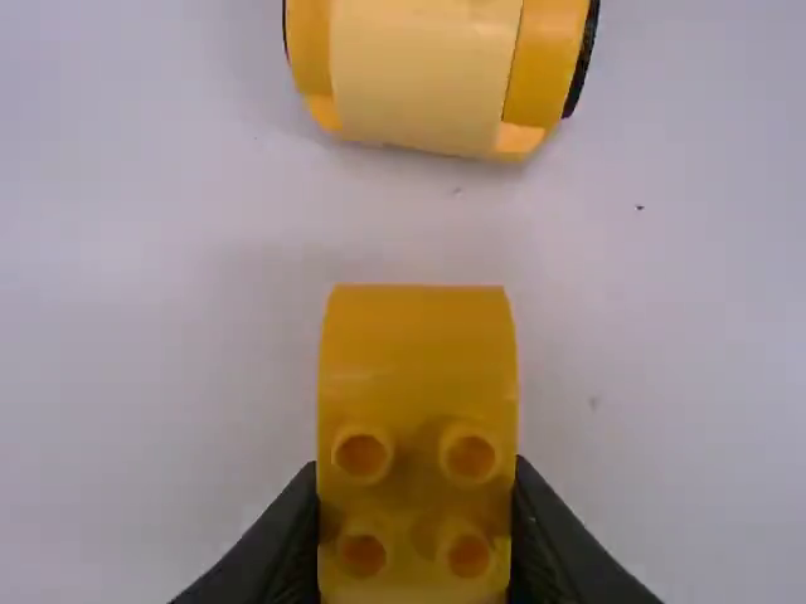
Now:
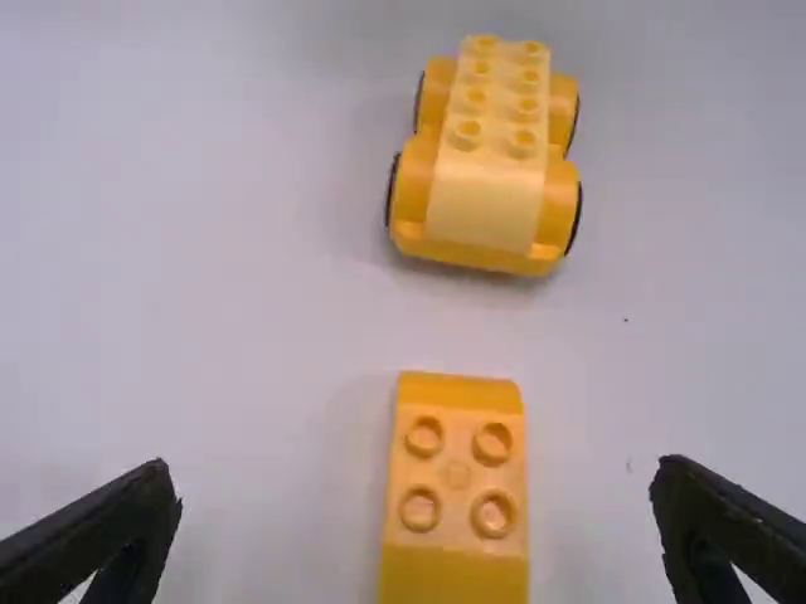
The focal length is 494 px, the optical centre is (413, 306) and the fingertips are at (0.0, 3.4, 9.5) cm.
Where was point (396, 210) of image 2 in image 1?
[295, 76]
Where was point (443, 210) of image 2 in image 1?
[354, 84]
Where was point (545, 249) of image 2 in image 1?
[524, 134]
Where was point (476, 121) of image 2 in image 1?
out of view
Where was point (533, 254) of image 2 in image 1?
[505, 145]
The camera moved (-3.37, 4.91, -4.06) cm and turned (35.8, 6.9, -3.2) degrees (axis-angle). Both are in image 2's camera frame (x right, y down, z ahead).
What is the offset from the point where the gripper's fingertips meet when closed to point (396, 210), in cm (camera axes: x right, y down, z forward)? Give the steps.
Match in image 1: (295, 76)
Lens distortion: small
Corrected for the turn = (295, 76) rotated by (-35.8, -6.9, 3.2) degrees = (245, 391)
Disparity in y = 391 − 210 = 181 px
Pixels from centre = 391 − 306 = 85 px
Depth = (focal length × move down − pixels from centre × move ahead) ÷ disparity = (494 × 4.91 − 85 × (-4.06)) ÷ 181 = (2425.54 − (-345.1)) ÷ 181 = 2770.64 ÷ 181 = 15.3 cm
Right of the camera = (x − centre x) × depth ÷ focal length = (396 − 413) × 15.3 ÷ 494 = -0.5 cm
Down from the camera = (y − centre y) × depth ÷ focal length = (210 − 306) × 15.3 ÷ 494 = -3.0 cm
From the fingertips = (right, down, depth) − fingertips = (-0.5, -3.0, 15.3) − (0.0, 3.4, 9.5) = (-0.5, -6.4, 5.8) cm
Is that point where the fingertips would close? no
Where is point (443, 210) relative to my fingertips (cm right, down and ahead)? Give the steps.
Match in image 1: (354, 84)
Lens distortion: small
Corrected for the turn = (354, 84) rotated by (-35.8, -6.9, 3.2) degrees = (300, 402)
Disparity in y = 402 − 210 = 192 px
Pixels from centre = 402 − 306 = 96 px
Depth = (focal length × move down − pixels from centre × move ahead) ÷ disparity = (494 × 4.91 − 96 × (-4.06)) ÷ 192 = (2425.54 − (-389.76)) ÷ 192 = 2815.3 ÷ 192 = 14.7 cm
Right of the camera = (x − centre x) × depth ÷ focal length = (443 − 413) × 14.7 ÷ 494 = 0.9 cm
Down from the camera = (y − centre y) × depth ÷ focal length = (210 − 306) × 14.7 ÷ 494 = -2.9 cm
From the fingertips = (right, down, depth) − fingertips = (0.9, -2.9, 14.7) − (0.0, 3.4, 9.5) = (0.9, -6.3, 5.2) cm
Is that point where the fingertips would close? no
